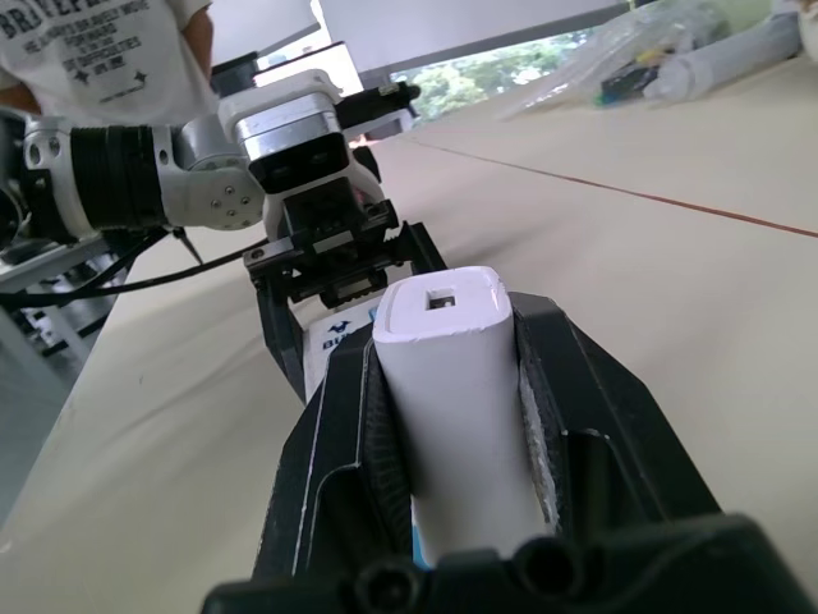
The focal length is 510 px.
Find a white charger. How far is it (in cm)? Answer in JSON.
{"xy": [460, 385], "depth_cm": 7.5}
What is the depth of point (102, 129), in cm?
26.6
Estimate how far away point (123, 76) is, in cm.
97.7
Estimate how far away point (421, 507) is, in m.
0.085
